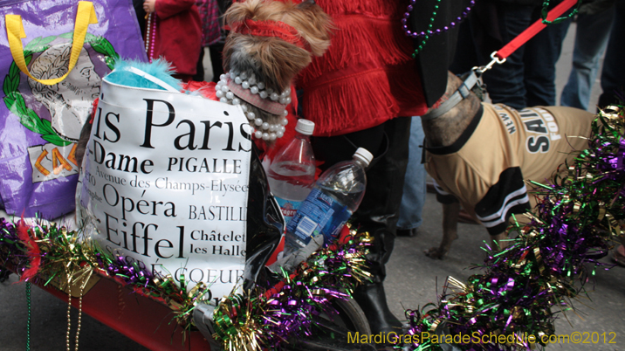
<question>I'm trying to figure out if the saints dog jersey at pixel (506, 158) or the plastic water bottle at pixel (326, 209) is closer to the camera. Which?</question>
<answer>Going with the plastic water bottle.</answer>
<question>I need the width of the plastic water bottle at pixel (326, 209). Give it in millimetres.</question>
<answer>It's about 61 mm across.</answer>
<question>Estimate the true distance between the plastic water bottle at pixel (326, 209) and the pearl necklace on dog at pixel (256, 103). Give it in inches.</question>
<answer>About 6.8 in apart.</answer>
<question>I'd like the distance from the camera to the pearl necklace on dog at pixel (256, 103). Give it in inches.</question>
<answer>I'd estimate 31.8 in.</answer>
